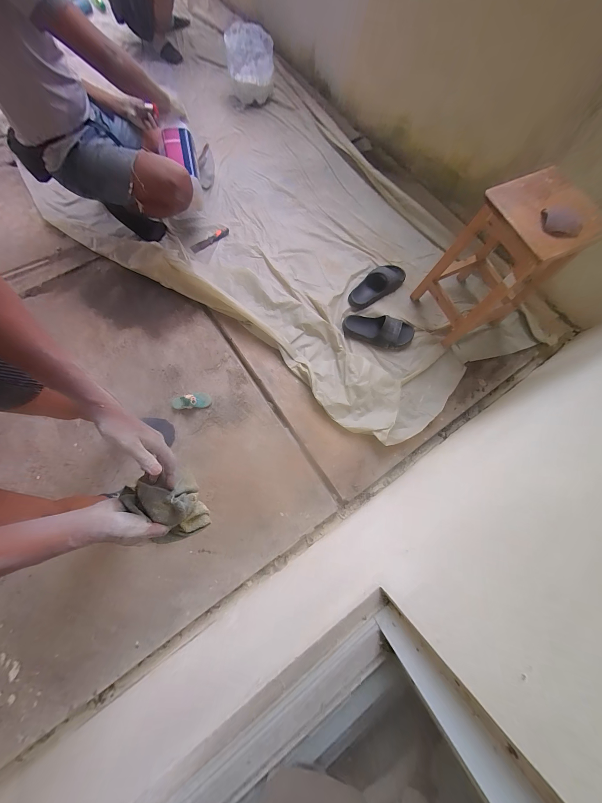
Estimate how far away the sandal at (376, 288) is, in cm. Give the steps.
Edge pixels: (347, 302), (403, 270)
Actual size ≈ 29.9 cm
Size in the image = √((403 − 347)² + (302 − 270)²) = 64 px
Focal length ≈ 270 px
Distance from the camera = focal length × actual size / size in the image = 270 × 29.9 / 64 = 126.1 cm
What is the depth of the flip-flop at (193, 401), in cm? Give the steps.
Edge pixels: (171, 403), (211, 400)
Actual size ≈ 15.9 cm
Size in the image = √((211 − 171)² + (403 − 400)²) = 40 px
Distance from the camera = focal length × actual size / size in the image = 270 × 15.9 / 40 = 107.3 cm
